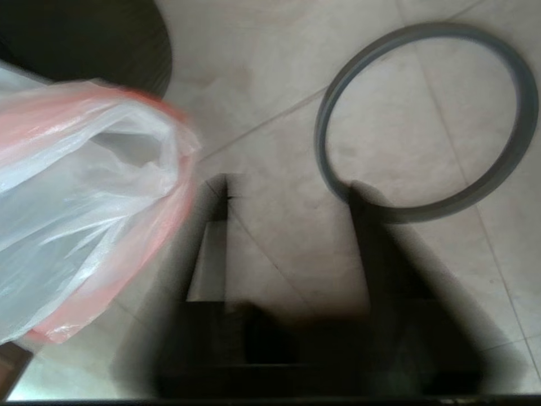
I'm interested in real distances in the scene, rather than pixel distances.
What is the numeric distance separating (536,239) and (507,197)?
0.10m

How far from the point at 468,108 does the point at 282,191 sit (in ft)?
0.83

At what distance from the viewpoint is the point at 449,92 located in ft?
1.39

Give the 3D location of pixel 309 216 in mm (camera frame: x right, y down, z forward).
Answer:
(57, 20, 536)

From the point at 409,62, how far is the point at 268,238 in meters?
0.31

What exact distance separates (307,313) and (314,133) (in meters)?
0.35

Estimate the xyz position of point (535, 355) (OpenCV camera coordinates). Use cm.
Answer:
(48.9, 28.2, 67.2)

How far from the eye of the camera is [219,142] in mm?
475

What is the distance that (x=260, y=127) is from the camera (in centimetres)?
45.9

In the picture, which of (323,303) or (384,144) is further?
(323,303)

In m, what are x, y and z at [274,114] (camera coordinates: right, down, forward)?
(0.005, -0.109, 0.449)

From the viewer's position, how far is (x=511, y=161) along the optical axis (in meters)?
0.47

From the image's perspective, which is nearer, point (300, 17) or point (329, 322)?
point (300, 17)

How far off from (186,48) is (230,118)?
95 millimetres

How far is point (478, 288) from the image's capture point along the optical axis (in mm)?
591

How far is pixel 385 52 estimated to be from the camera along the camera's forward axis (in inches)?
15.21

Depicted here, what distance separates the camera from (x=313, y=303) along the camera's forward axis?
2.096 ft

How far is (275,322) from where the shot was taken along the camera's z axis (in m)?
0.66

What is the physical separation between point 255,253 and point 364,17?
36.2 centimetres

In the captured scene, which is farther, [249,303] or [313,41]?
[249,303]

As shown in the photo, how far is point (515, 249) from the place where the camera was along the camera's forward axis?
542mm
